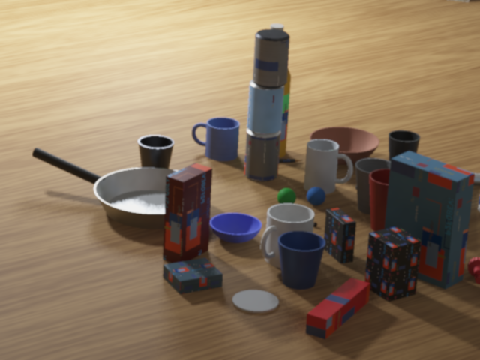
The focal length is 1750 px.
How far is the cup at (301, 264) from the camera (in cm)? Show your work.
Physical size ≈ 11.6 cm
Edges: (301, 231), (301, 289)
Size in the image = 289 - 231 = 58 px
Distance = focal length * physical size / size in the image = 1750 * 11.6 / 58 = 350.0 cm
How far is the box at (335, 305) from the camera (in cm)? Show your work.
Physical size ≈ 5.7 cm
Edges: (328, 296), (347, 320)
Size in the image = sqrt((347 - 328)^2 + (320 - 296)^2) = 31 px
Distance = focal length * physical size / size in the image = 1750 * 5.7 / 31 = 321.8 cm
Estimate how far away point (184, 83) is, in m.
4.358
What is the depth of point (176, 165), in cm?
387.0
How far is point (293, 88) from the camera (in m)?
4.369
